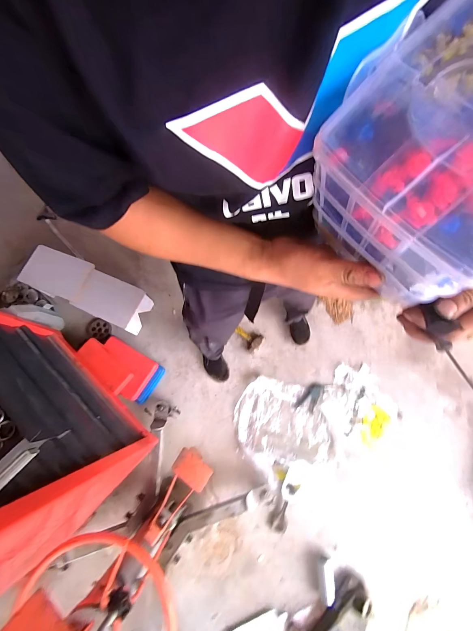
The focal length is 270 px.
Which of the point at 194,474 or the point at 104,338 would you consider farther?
the point at 104,338

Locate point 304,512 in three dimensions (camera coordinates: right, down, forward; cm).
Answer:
(28.1, 82.1, 111.4)

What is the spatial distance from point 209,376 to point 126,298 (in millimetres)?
539

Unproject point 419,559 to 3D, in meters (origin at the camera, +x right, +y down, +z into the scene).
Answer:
(0.728, 0.970, 1.065)

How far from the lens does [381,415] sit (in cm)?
121.4

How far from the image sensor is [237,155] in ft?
0.690

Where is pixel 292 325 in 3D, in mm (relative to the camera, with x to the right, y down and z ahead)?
(272, 47, 1306)

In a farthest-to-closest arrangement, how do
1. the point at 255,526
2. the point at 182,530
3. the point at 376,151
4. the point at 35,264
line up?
the point at 35,264 > the point at 255,526 > the point at 182,530 > the point at 376,151

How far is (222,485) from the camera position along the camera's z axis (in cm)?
120.2

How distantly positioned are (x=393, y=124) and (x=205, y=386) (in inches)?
48.89

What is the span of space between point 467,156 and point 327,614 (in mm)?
1511

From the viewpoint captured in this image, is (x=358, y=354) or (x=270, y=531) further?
(x=358, y=354)

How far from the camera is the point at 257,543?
1.106 metres

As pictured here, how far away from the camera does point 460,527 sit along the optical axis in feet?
3.566

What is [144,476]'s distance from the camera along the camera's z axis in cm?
115.2

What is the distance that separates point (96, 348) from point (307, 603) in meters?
1.332

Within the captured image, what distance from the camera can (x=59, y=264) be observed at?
123.9cm

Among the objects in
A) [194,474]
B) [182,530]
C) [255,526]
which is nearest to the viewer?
[194,474]

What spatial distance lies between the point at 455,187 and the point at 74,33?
9.87 inches

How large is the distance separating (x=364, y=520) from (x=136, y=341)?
1285 millimetres

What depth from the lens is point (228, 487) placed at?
3.938ft

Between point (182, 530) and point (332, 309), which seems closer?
point (182, 530)

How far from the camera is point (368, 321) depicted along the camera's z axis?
1.352 meters
